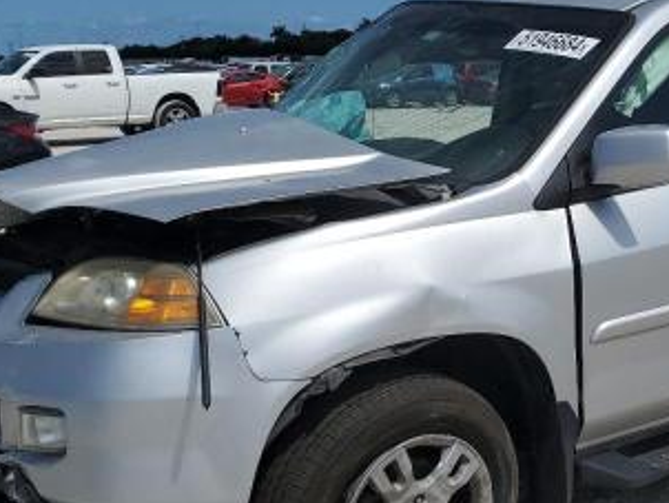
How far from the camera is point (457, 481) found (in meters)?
3.53

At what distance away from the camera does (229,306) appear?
3173mm

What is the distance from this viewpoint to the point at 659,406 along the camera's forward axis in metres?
3.91

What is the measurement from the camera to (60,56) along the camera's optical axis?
2176cm

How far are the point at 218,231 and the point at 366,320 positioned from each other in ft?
1.48

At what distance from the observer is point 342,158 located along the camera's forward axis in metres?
3.71

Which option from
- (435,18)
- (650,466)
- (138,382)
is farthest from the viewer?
(435,18)

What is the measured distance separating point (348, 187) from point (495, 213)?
0.44 m

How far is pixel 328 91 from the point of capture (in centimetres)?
462

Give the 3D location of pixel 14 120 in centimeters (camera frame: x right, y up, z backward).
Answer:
(-291, 119, -1211)

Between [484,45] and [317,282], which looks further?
[484,45]

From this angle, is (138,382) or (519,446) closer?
(138,382)

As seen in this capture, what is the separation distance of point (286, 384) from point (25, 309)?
756mm

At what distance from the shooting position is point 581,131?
12.2ft

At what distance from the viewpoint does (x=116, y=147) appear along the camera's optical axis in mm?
4096

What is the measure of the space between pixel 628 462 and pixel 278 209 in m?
1.36

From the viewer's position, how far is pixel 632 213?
3.74 meters

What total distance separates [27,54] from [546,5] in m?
18.6

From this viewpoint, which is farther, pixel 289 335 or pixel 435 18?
pixel 435 18

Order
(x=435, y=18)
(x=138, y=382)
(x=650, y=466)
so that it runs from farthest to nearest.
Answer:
(x=435, y=18)
(x=650, y=466)
(x=138, y=382)

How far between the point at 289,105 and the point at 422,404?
1715mm

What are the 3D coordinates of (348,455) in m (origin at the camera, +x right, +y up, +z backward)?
(0.04, -0.53, -3.27)

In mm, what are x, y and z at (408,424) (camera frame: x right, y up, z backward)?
(197, -461, -3353)
